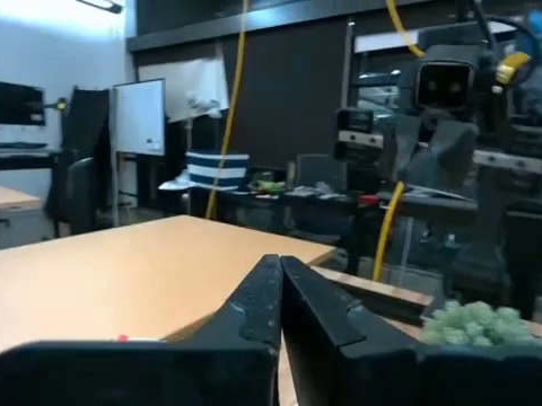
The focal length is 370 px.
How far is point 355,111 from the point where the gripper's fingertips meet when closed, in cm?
29.3

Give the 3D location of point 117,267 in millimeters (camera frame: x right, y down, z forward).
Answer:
(-413, 175, 951)

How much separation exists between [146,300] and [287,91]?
9.731 feet

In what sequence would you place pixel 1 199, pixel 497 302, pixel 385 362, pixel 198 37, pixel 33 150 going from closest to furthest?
1. pixel 385 362
2. pixel 497 302
3. pixel 1 199
4. pixel 33 150
5. pixel 198 37

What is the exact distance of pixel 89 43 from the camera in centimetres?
403.8

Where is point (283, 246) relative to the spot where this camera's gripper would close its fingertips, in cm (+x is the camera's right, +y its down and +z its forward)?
(4.0, 12.8, 114.0)

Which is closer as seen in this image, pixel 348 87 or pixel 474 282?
pixel 474 282

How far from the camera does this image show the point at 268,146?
136.35 inches

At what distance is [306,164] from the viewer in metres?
2.836

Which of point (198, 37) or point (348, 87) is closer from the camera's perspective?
point (348, 87)

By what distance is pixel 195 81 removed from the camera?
3.937 m

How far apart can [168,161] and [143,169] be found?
38.1cm

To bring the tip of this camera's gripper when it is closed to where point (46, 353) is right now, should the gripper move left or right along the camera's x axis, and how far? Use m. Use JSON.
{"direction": "left", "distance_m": 0.022}

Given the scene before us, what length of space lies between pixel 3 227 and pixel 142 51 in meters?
2.504

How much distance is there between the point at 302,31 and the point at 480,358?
12.124ft

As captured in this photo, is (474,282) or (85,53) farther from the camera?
(85,53)

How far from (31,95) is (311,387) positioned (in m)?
3.720

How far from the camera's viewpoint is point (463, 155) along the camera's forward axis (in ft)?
1.017

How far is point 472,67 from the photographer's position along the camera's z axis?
1.017ft

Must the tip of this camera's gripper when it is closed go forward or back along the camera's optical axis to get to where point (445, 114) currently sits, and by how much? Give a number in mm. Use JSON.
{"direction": "forward", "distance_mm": 224}

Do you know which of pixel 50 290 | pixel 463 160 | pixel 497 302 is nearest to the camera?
pixel 463 160

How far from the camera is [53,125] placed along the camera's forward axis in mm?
3208

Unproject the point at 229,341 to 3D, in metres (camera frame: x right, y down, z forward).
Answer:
(-0.007, 0.022, 0.058)

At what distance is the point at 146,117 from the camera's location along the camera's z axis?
4000 millimetres

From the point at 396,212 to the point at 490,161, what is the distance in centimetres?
82.5

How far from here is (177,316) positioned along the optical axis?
2.335 feet

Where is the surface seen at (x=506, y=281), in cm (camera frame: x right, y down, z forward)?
(39.8, 13.4, 64.9)
